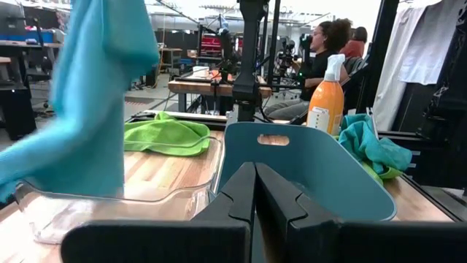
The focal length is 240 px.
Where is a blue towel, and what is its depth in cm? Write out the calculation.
Pixel: (384, 153)
Edges: (343, 121), (401, 170)
Span in pixels = √((401 − 343)² + (170 − 121)²) = 76 px
Real span ≈ 15.6 cm
Distance = focal length × real span / span in pixels = 240 × 15.6 / 76 = 49.3 cm
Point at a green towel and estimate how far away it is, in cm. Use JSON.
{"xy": [169, 136], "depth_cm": 63.2}
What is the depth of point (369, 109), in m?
0.72
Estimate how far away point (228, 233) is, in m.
0.04
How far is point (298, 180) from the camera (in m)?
0.47
